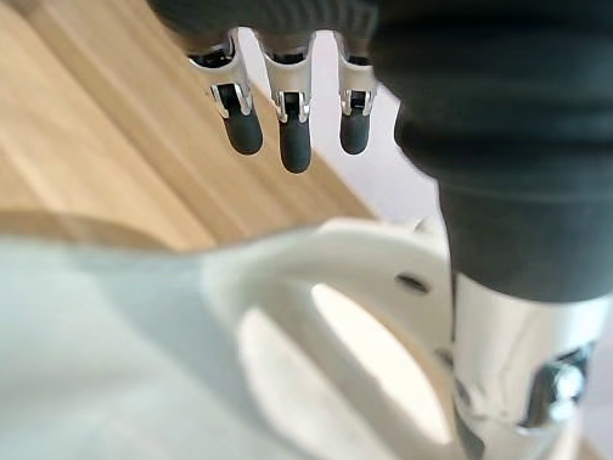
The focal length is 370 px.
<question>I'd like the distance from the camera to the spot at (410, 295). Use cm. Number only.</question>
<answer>13</answer>
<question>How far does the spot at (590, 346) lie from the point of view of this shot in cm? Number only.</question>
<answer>7</answer>
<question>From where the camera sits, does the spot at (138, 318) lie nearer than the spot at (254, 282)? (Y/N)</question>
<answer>Y.</answer>
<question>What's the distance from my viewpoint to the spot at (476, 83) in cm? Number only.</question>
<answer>5</answer>
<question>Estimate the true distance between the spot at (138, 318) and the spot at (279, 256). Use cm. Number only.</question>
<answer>5</answer>
